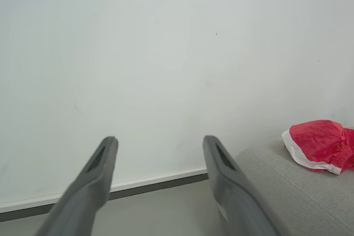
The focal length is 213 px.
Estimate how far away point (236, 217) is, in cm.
7.0
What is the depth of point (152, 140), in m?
0.736
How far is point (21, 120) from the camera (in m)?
0.541
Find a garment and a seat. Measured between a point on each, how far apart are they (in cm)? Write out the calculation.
Garment: at (329, 146), depth ~ 46.2 cm
Seat: at (334, 212), depth ~ 40.7 cm
Gap in the image plane ~ 13.2 cm
Depth gap = 46.2 - 40.7 = 5.5 cm
Distance = sqrt(gap in the image plane**2 + depth gap**2) = sqrt(13.2**2 + 5.5**2) = 14.3 cm
